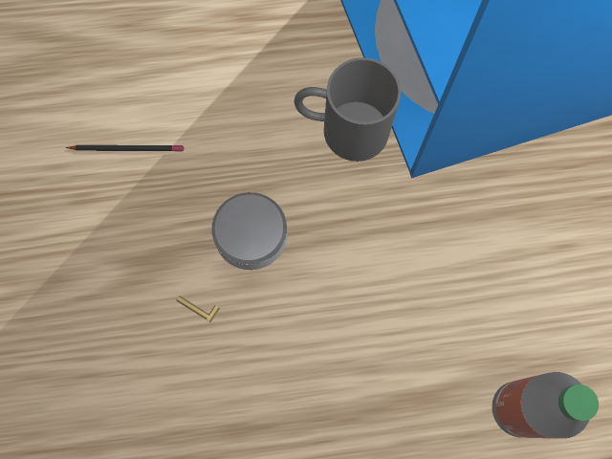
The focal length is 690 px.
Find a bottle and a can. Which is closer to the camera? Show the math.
Bottle: pixel (544, 406), depth ≈ 61.9 cm
Can: pixel (250, 230), depth ≈ 77.3 cm
Comparison: 61.9 < 77.3
Answer: bottle
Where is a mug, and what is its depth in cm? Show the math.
Pixel: (358, 101)
Endpoints: (324, 134), (394, 74)
Apparent size = √((394 - 324)² + (134 - 74)²) = 92 px
True size ≈ 11.0 cm
Distance = focal length × true size / apparent size = 690 × 11.0 / 92 = 82.5 cm
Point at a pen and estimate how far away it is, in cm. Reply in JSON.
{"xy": [126, 147], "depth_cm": 83.0}
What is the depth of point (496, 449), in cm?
74.3
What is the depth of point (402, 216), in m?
0.82
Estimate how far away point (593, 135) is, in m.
0.85
